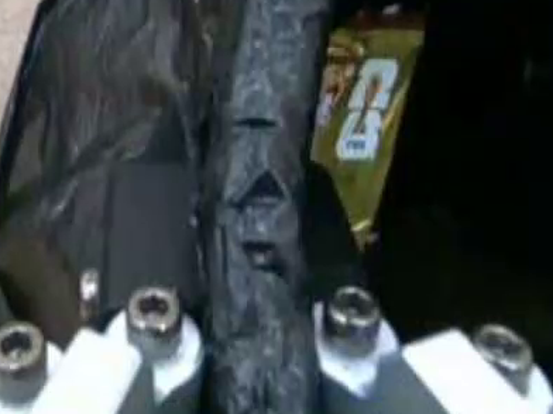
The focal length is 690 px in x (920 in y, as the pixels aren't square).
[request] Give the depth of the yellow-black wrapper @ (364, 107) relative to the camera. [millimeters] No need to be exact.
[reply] About 241 millimetres
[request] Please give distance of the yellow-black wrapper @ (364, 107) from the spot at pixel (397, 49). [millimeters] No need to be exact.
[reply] About 18 millimetres
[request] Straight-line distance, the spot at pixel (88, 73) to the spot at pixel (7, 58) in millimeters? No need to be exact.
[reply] About 444 millimetres
